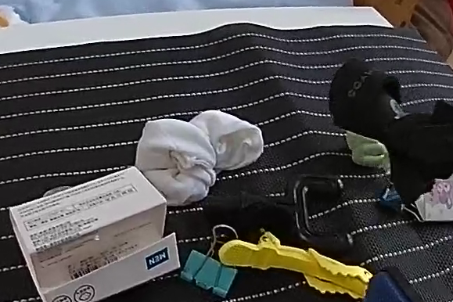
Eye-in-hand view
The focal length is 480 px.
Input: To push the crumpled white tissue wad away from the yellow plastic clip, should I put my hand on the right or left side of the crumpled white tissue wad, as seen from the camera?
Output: right
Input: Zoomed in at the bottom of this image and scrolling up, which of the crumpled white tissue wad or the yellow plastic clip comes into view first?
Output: the yellow plastic clip
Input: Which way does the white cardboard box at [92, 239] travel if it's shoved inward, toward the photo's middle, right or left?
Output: right
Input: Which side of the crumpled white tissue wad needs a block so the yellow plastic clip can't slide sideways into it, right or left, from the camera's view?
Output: right
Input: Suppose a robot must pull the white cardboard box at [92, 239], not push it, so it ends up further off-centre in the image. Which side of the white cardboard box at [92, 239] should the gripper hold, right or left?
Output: left
